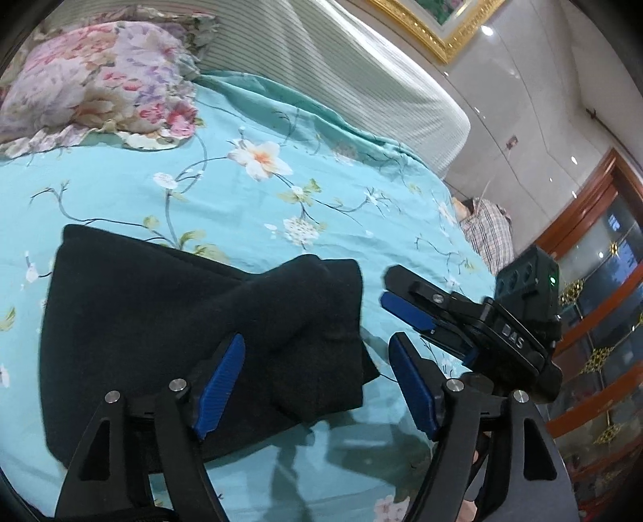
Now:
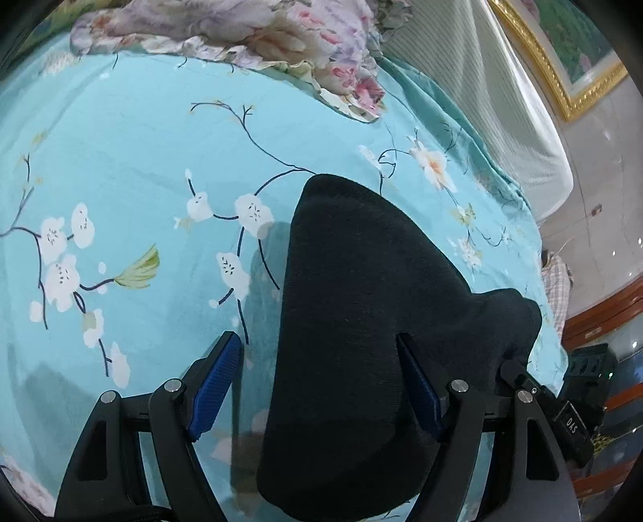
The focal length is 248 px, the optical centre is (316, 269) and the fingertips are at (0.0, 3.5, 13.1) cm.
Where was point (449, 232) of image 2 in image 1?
[268, 217]
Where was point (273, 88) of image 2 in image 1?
[87, 156]
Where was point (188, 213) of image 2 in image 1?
[26, 279]
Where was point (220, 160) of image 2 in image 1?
[42, 236]
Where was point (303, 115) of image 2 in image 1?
[104, 169]
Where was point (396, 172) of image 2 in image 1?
[197, 182]
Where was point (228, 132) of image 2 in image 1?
[50, 210]
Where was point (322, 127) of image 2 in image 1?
[118, 173]
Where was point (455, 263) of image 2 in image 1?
[265, 248]
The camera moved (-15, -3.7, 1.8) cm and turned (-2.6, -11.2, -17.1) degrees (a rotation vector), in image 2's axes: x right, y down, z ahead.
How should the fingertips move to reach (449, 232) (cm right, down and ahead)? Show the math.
Match in image 1: (268, 217)
Lens distortion: too large to triangulate
Estimated depth ≈ 28.5 cm
Right of the camera ≈ 17.2 cm
Down from the camera ≈ -4.8 cm
From the fingertips = (right, down, depth) − fingertips = (17.2, -4.8, 28.5) − (0.0, 3.5, 13.1) = (17.2, -8.3, 15.4) cm
Is that point where the fingertips would close? no
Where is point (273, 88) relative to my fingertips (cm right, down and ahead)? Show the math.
Match in image 1: (87, 156)
Lens distortion: too large to triangulate
Estimated depth ≈ 20.8 cm
Right of the camera ≈ -4.6 cm
Down from the camera ≈ -19.1 cm
From the fingertips = (right, down, depth) − fingertips = (-4.6, -19.1, 20.8) − (0.0, 3.5, 13.1) = (-4.6, -22.6, 7.7) cm
Is that point where the fingertips would close? no
